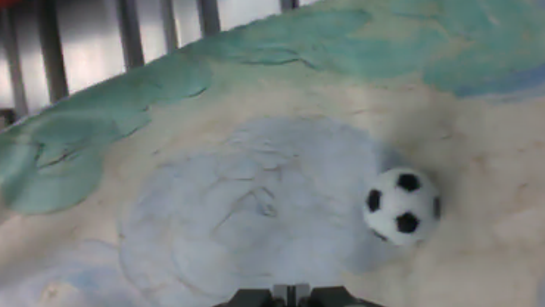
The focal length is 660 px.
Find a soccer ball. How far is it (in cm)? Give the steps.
Position in the image: (402, 202)
Edges: (386, 241), (420, 173)
Size in pixels = sqrt((420 - 386)^2 + (241 - 173)^2) = 76 px
Actual size: about 3.6 cm
Distance from the camera = focal length * actual size / size in pixels = 660 * 3.6 / 76 = 31.3 cm
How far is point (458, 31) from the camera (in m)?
0.309
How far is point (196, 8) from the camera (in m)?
0.318
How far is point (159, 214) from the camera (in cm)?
32.5
